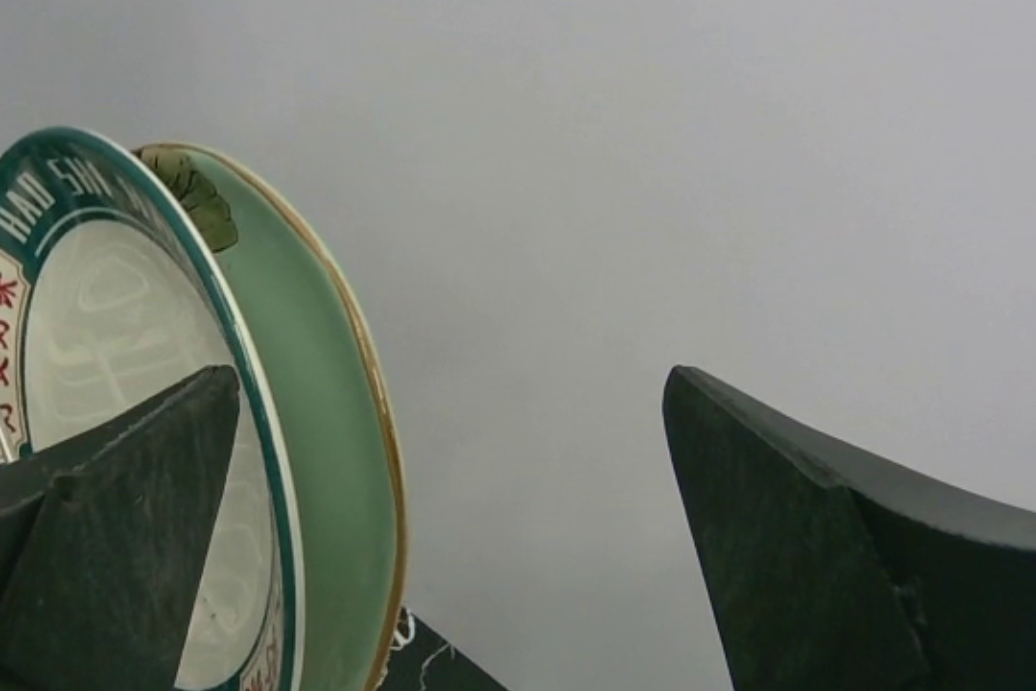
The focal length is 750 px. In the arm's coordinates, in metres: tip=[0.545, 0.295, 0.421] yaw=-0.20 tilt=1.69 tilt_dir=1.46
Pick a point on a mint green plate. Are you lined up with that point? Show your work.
Mint green plate: at (288, 286)
Spot straight below the gripper: (318, 498)
Offset right in the picture: about -0.024 m
Offset up in the picture: about 0.044 m
Picture right, in the arm's axes = (cos(yaw), sin(yaw)) = (cos(-0.20), sin(-0.20)) = (0.980, -0.199)
Picture up, in the arm's axes = (-sin(yaw), cos(yaw)) = (0.199, 0.980)
Move = offset right * picture right + offset up * picture up = -0.024 * (0.980, -0.199) + 0.044 * (0.199, 0.980) = (-0.015, 0.048) m
Goal = tip + move = (0.545, 0.295) + (-0.015, 0.048) = (0.530, 0.343) m
Distance to move = sqrt((-0.015)^2 + 0.048^2) = 0.050 m
Lined up (within 0.02 m)? 0.050 >= 0.02, so no
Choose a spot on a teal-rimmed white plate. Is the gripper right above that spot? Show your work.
Teal-rimmed white plate: at (96, 302)
Spot straight below the gripper: (318, 498)
Offset right in the picture: about -0.060 m
Offset up in the picture: about 0.080 m
Picture right, in the arm's axes = (cos(yaw), sin(yaw)) = (cos(-0.20), sin(-0.20)) = (0.980, -0.199)
Picture up, in the arm's axes = (-sin(yaw), cos(yaw)) = (0.199, 0.980)
Move = offset right * picture right + offset up * picture up = -0.060 * (0.980, -0.199) + 0.080 * (0.199, 0.980) = (-0.043, 0.090) m
Goal = tip + move = (0.545, 0.295) + (-0.043, 0.090) = (0.502, 0.385) m
Distance to move = sqrt((-0.043)^2 + 0.090^2) = 0.100 m
Lined up (within 0.02 m)? 0.100 >= 0.02, so no
